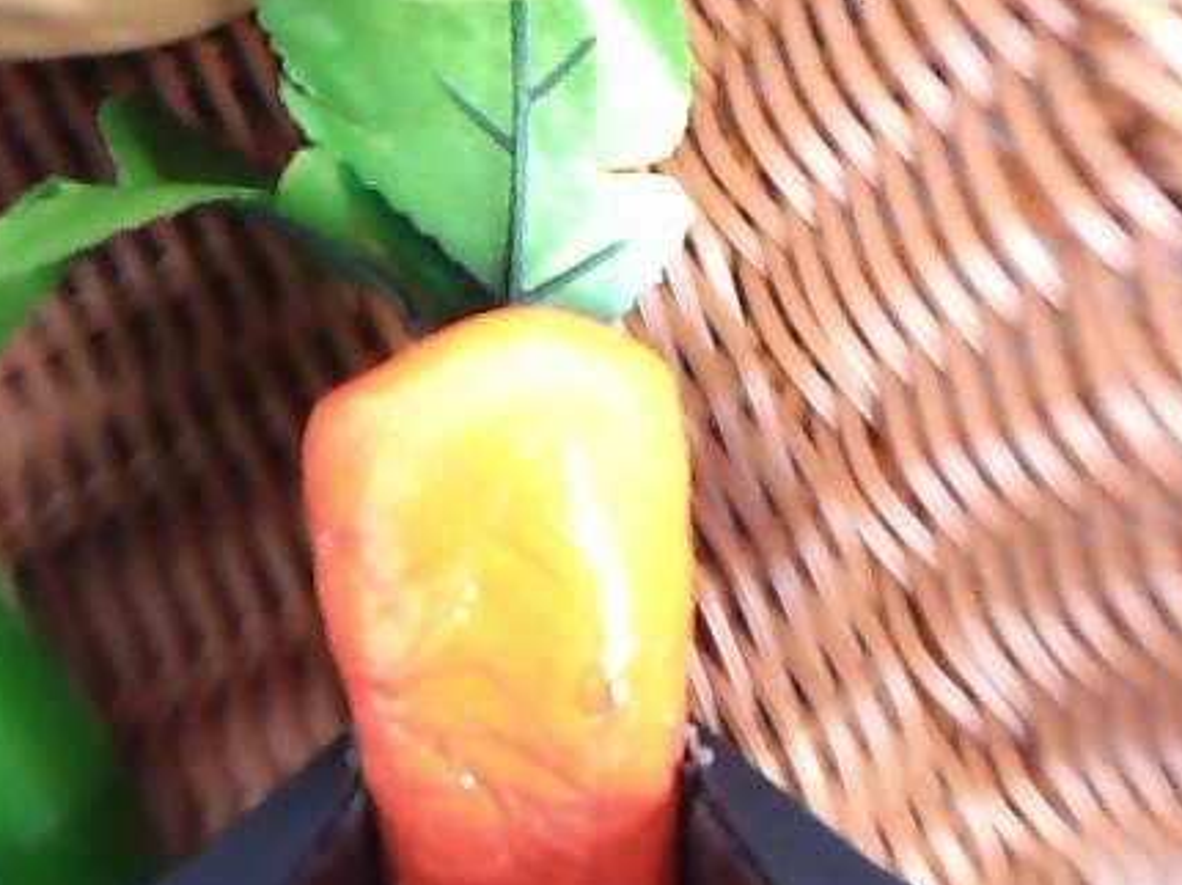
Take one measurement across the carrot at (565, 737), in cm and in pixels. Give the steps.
Physical size: about 2.4 cm
Opposite edges: (360, 748), (679, 731)
Size in pixels = sqrt((679 - 360)^2 + (748 - 731)^2) = 319 px
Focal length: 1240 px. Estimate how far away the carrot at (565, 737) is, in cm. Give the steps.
Distance from the camera = focal length * physical size / size in pixels = 1240 * 2.4 / 319 = 9.3 cm
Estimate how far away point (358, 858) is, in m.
0.095
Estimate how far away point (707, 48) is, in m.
0.151
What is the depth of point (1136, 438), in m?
0.130
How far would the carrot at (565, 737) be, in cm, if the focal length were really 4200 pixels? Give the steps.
Distance from the camera = focal length * physical size / size in pixels = 4200 * 2.4 / 319 = 31.6 cm
